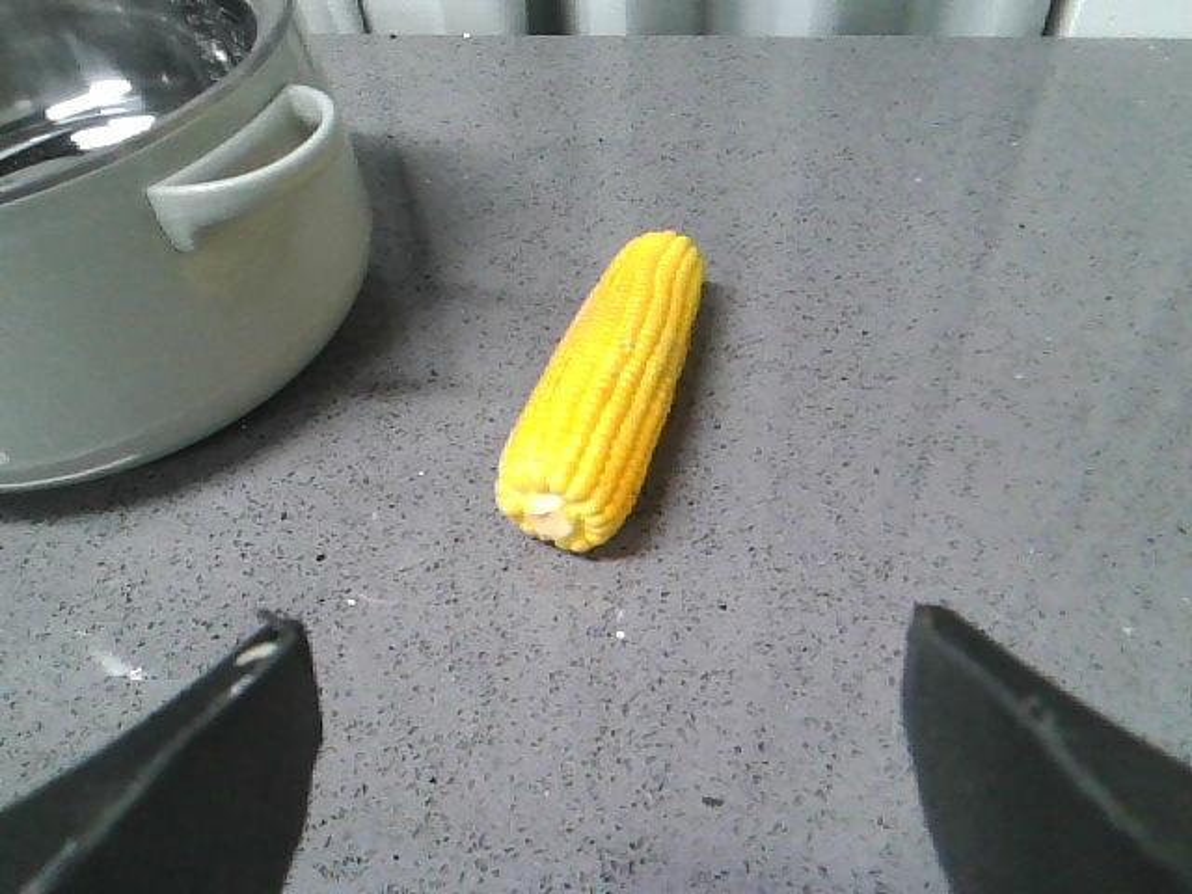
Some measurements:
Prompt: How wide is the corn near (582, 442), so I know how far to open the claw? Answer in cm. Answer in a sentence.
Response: The corn near (582, 442) measures 4.7 centimeters across.

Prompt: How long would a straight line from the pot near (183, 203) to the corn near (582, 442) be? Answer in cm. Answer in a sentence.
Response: The estimated distance from the corn near (582, 442) to the pot near (183, 203) is 14.7 centimeters.

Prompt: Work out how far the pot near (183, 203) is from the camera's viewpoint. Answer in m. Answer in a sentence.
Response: The pot near (183, 203) appears at a camera distance of 0.289 meters.

